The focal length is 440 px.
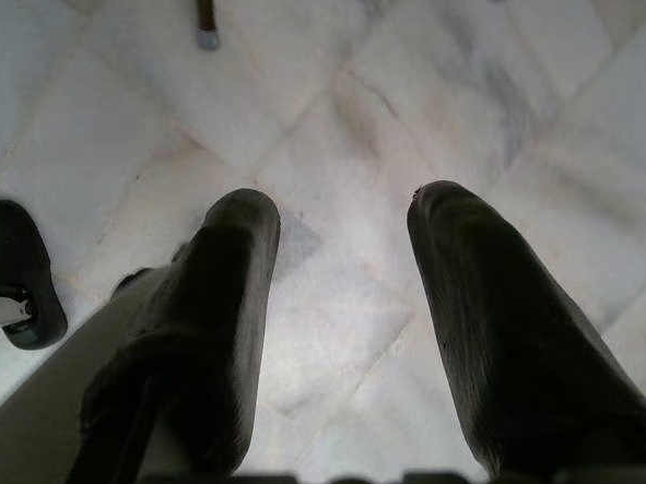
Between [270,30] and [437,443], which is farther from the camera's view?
[437,443]

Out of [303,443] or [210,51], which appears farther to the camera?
[303,443]

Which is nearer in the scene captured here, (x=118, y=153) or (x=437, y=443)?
(x=118, y=153)

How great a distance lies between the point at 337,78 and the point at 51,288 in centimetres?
48.4

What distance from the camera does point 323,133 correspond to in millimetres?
625

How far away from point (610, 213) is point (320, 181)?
0.479m

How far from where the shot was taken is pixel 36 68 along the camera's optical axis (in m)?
0.559

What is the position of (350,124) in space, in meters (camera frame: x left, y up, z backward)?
(-0.039, 0.169, -0.628)

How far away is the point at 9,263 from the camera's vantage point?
0.567 meters

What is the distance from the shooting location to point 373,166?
642 mm

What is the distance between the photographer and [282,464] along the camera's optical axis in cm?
68.9

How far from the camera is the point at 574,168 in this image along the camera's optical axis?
2.259ft

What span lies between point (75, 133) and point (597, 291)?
2.697ft

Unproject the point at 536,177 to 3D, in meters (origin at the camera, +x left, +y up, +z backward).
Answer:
(-0.332, 0.100, -0.680)

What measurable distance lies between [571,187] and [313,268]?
1.406 ft

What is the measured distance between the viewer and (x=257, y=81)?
0.602 m

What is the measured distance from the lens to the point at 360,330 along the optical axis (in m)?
0.675
